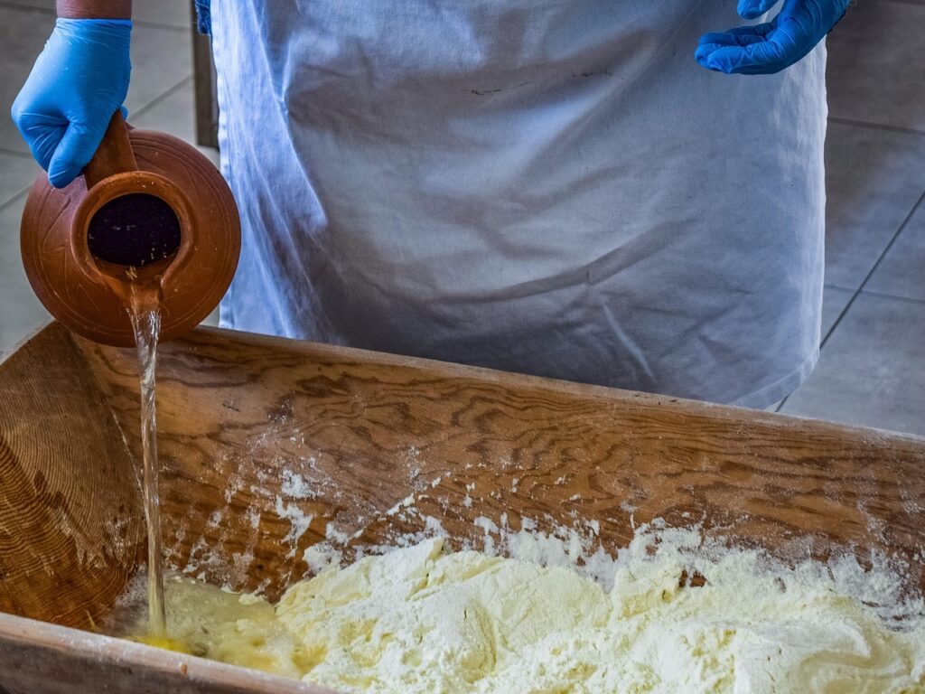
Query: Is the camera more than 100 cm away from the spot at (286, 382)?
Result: yes
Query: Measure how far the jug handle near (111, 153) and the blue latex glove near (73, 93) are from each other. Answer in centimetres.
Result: 6
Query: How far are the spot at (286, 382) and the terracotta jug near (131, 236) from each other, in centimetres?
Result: 23
